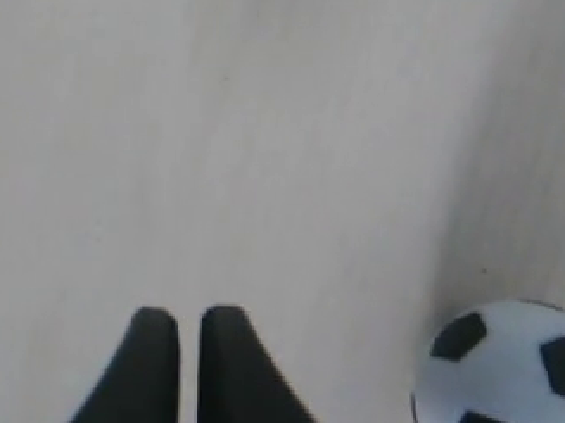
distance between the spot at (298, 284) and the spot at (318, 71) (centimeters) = 4
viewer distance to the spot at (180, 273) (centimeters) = 15
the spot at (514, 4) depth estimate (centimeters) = 16
